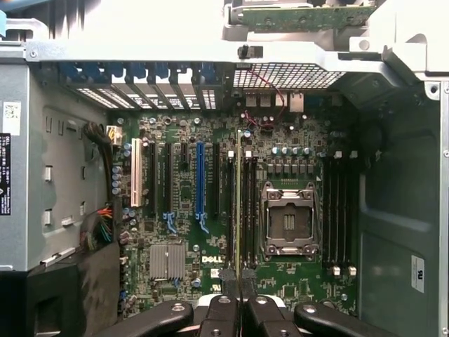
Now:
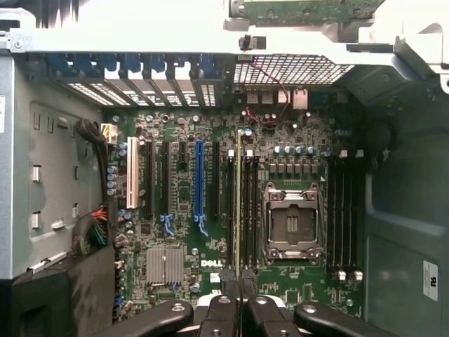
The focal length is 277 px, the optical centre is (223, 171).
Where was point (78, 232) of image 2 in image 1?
[86, 229]
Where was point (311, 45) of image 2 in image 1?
[305, 54]
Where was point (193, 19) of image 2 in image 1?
[195, 25]
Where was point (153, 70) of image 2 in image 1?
[157, 76]
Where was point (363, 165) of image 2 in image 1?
[357, 165]
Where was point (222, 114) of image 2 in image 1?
[222, 117]
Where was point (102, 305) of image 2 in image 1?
[108, 298]
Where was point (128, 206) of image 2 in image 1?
[132, 205]
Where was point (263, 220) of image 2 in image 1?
[261, 218]
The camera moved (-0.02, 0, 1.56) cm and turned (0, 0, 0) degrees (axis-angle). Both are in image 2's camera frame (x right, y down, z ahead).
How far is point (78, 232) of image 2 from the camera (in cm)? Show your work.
In image 1: (86, 229)
Lens distortion: small
Corrected for the turn = (86, 229) rotated by (0, 0, 0) degrees = (86, 229)
Disparity in x = 86 − 78 = 8 px, too small to triangulate
Depth ≈ 27.7 cm
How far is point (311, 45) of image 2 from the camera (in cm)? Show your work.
In image 1: (305, 54)
Lens distortion: small
Corrected for the turn = (305, 54) rotated by (0, 0, 0) degrees = (305, 54)
Disparity in y = 54 − 45 = 9 px, too small to triangulate
Depth ≈ 19.7 cm
